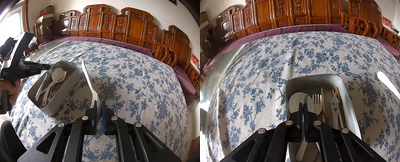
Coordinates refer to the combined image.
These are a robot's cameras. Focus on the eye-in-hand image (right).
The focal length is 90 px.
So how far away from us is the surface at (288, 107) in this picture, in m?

around 0.170 m

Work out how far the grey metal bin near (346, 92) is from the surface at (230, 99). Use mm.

around 341 mm

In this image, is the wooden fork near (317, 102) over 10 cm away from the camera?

yes

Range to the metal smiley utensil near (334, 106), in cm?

around 17.3 cm

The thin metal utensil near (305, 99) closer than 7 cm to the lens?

no

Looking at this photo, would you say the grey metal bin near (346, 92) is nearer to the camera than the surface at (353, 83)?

yes

